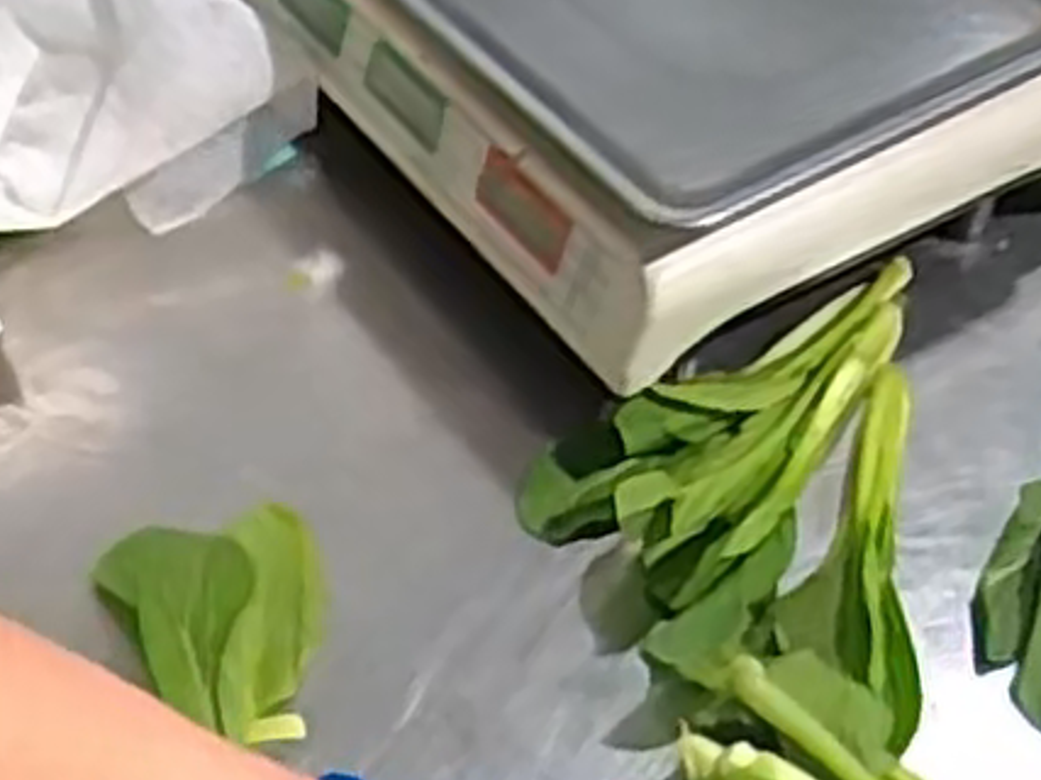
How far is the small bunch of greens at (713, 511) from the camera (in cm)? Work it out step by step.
Edges: (528, 532), (907, 259)
True span ≈ 17.9 cm
Apparent span = sqrt((907 - 528)^2 + (532 - 259)^2) = 467 px
Focal length ≈ 1630 px
Distance = focal length * true span / apparent span = 1630 * 17.9 / 467 = 62.5 cm
